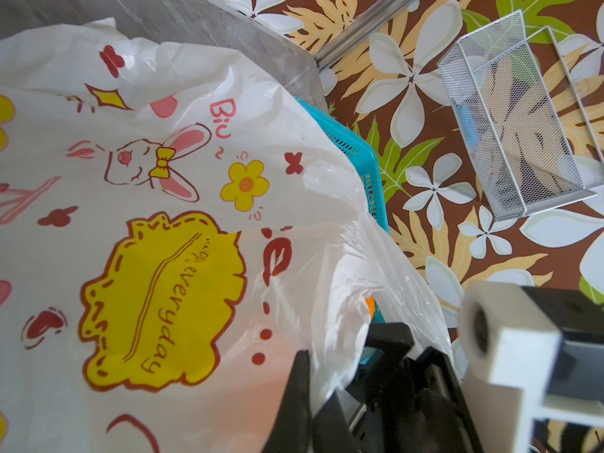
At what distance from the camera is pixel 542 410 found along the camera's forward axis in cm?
9.2

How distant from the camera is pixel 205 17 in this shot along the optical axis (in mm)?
393

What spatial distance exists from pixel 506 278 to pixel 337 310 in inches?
21.25

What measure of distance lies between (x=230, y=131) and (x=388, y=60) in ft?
1.747

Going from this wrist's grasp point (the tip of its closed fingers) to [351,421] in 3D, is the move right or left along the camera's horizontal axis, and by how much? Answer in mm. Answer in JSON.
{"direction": "right", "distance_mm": 35}

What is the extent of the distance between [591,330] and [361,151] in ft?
1.463

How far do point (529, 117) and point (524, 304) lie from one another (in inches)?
19.85

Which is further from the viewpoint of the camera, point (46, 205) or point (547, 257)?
point (547, 257)

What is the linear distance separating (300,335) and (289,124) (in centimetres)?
15.8

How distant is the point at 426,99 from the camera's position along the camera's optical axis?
0.535 metres

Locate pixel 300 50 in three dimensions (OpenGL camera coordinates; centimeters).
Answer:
(-0.3, 38.5, -59.0)

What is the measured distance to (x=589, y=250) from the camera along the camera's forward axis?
0.407 m

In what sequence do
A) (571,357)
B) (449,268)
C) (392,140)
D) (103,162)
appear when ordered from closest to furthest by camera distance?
1. (571,357)
2. (103,162)
3. (449,268)
4. (392,140)

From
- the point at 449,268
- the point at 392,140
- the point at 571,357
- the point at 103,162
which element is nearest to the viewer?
the point at 571,357

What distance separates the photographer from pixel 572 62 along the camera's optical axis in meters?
0.393

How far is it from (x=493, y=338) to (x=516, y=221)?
1.624ft

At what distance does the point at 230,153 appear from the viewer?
0.660 feet

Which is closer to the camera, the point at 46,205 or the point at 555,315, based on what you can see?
the point at 555,315

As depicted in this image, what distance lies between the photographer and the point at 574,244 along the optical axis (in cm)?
41.7

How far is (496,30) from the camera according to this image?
37.7cm

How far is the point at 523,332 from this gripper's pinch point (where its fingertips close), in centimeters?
7.7

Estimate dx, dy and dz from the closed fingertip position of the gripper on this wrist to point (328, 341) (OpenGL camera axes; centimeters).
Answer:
(0.8, 0.8, -0.2)

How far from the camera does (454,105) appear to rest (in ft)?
1.368

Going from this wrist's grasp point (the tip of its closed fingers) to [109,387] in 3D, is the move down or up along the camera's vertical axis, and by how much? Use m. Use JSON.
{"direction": "down", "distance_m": 0.027}

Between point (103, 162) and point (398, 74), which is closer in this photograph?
point (103, 162)

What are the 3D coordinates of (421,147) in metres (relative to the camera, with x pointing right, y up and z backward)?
(0.264, 0.163, -0.554)

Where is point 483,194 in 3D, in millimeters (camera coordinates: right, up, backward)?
(358, 60, -492)
